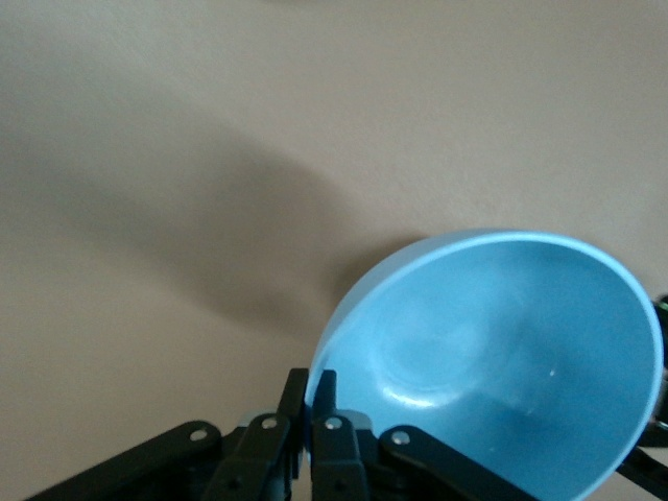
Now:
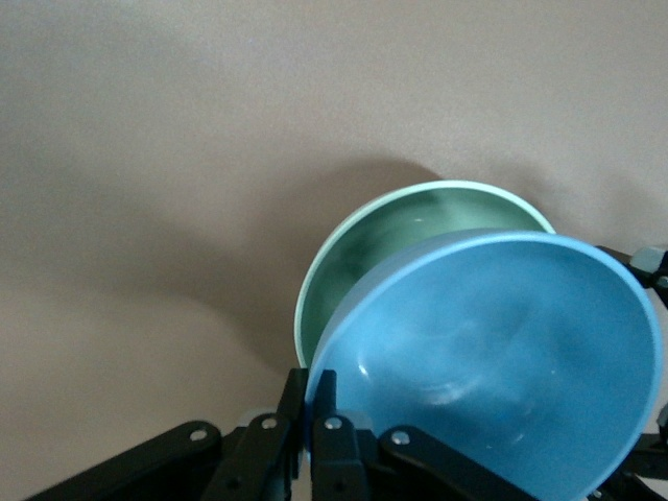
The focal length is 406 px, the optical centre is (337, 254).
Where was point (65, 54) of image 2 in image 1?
[229, 191]
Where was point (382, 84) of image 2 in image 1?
[415, 194]
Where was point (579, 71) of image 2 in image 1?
[536, 178]
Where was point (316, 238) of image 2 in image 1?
hidden
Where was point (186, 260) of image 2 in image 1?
[294, 308]
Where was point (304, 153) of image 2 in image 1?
[368, 238]
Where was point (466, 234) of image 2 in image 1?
moved
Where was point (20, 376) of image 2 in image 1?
[186, 389]
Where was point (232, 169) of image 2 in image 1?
[324, 250]
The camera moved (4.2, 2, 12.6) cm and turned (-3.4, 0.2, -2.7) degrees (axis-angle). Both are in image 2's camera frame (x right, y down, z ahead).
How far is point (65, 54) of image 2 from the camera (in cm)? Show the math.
Same point in image 1: (229, 191)
Lens distortion: small
With the camera's turn undone = (229, 191) rotated by (3.4, -0.2, 2.7) degrees = (230, 161)
Shift in x = 230 - 65 = 165 px
Pixels from centre = 230 - 337 = -107 px
Depth = (focal length * move right - pixels from centre * move ahead) / shift = (406 * 4.2 - (-107) * 12.6) / 165 = (1705.2 - (-1348.2)) / 165 = 3053.4 / 165 = 18.5 cm
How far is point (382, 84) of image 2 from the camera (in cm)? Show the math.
Same point in image 1: (415, 194)
Lens distortion: small
With the camera's turn undone = (415, 194) rotated by (3.4, -0.2, 2.7) degrees = (418, 173)
Shift in y = 173 - 84 = 89 px
Pixels from centre = 173 - 254 = -81 px
Depth = (focal length * move down - pixels from centre * move ahead) / shift = (406 * 2 - (-81) * 12.6) / 89 = (812 - (-1020.6)) / 89 = 1832.6 / 89 = 20.6 cm
